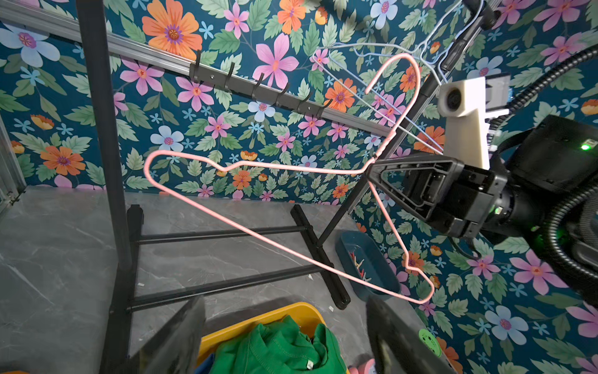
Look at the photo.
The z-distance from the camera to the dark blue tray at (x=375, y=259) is 81.8 cm.
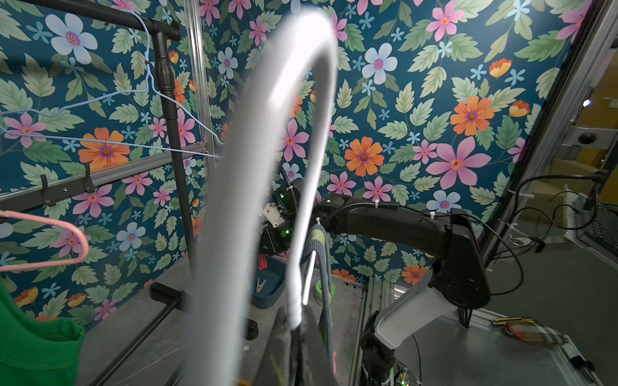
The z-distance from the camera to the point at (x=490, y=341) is 65.3 cm.
